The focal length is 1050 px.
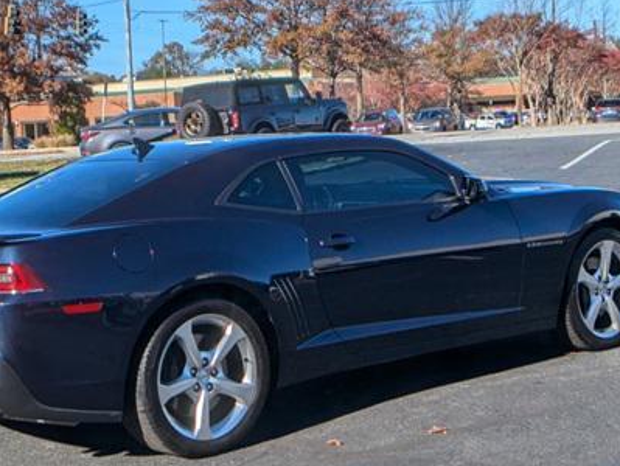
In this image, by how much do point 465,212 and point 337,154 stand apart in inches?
31.5

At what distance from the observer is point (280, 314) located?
16.1ft

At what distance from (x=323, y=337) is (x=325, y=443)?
525mm

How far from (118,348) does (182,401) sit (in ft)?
1.46

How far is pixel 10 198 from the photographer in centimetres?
538

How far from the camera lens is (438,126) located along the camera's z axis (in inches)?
2037

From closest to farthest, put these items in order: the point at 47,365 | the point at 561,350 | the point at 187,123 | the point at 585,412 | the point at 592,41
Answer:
the point at 47,365 < the point at 585,412 < the point at 561,350 < the point at 187,123 < the point at 592,41

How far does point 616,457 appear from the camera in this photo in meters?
4.50

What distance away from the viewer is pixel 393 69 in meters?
51.5

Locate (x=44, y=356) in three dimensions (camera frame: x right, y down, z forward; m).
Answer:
(-1.09, 0.51, 4.27)

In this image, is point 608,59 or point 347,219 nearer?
point 347,219

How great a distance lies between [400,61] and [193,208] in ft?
145

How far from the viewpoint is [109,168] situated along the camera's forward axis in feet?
17.7

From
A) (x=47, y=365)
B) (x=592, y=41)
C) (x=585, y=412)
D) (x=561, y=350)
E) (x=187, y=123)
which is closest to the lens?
(x=47, y=365)

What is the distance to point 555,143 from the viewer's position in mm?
25396

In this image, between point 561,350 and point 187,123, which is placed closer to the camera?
point 561,350

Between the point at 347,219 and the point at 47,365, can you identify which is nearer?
the point at 47,365

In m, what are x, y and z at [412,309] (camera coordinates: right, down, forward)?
(0.53, 0.40, 5.44)

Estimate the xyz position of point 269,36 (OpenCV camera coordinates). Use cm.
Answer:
(-163, -789, 4237)

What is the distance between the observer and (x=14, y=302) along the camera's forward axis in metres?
4.24

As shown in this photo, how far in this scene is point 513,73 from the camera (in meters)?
52.1

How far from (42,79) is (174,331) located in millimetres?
49312

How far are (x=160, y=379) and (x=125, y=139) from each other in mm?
24260
